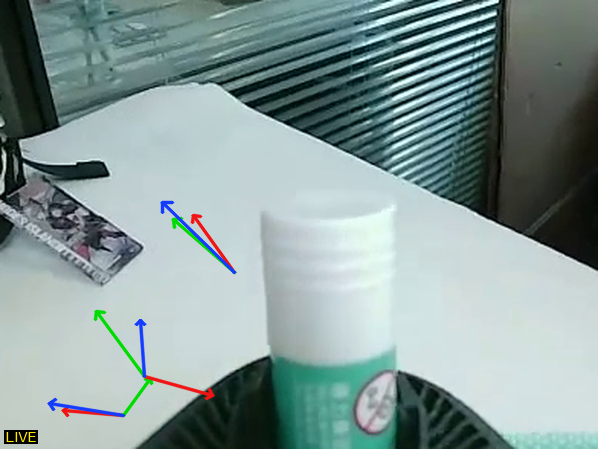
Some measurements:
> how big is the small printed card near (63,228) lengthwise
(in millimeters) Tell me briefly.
around 101 millimeters
